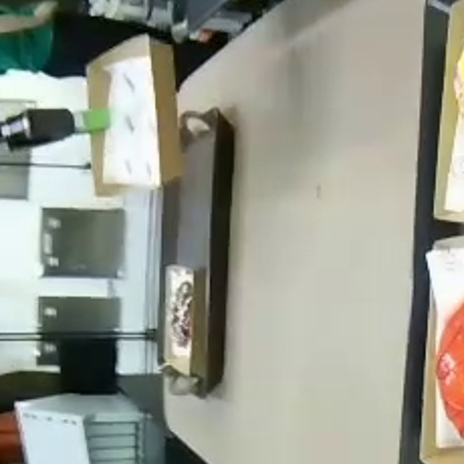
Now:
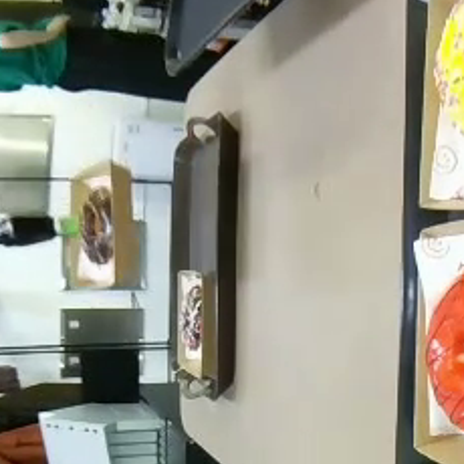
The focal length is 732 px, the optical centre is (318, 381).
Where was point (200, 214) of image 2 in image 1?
[192, 209]
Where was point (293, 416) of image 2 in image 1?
[286, 418]
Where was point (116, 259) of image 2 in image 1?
moved
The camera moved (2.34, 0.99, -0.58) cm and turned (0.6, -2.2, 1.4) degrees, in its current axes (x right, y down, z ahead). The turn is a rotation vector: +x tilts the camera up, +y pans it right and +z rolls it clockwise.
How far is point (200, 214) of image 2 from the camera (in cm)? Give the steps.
In image 1: (192, 209)
Lens distortion: too large to triangulate
Estimated depth ≈ 107.6 cm
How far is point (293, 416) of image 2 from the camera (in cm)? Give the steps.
In image 1: (286, 418)
Lens distortion: small
Without the rotation = (286, 418) rotated by (-0.6, 2.2, -1.4) degrees = (315, 426)
Disparity in x = 315 − 293 = 22 px
Pixels from centre = 315 − 318 = -3 px
Depth = (focal length × move right − pixels from centre × move ahead) / disparity = (732 × 2.34 − (-3) × (-0.58)) / 22 = (1712.88 − 1.74) / 22 = 1711.14 / 22 = 77.8 cm
